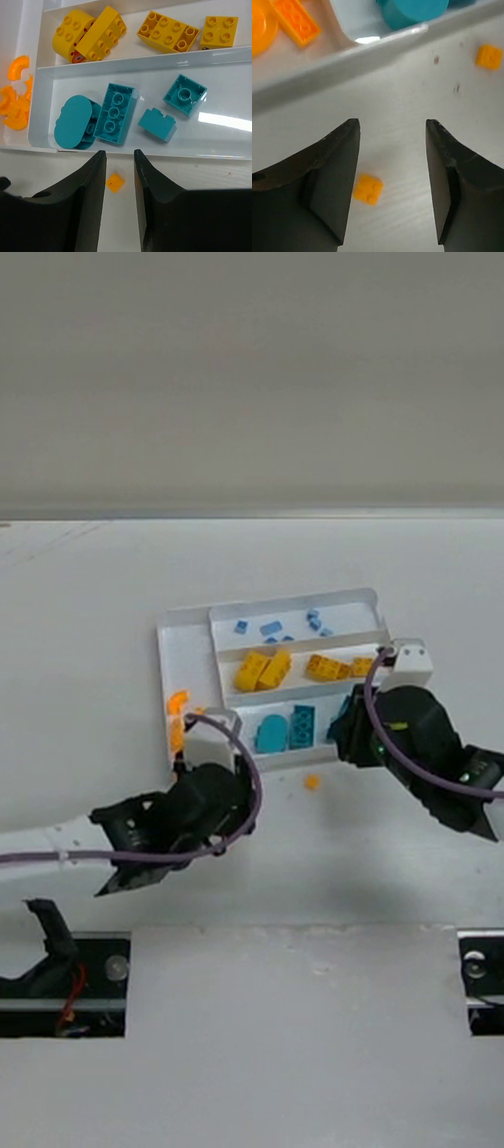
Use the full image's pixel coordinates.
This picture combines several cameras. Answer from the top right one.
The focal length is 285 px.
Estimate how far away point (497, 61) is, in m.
0.21
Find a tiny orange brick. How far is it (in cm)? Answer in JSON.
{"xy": [368, 189], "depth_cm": 19.0}
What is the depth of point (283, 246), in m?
0.07
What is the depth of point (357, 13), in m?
0.20
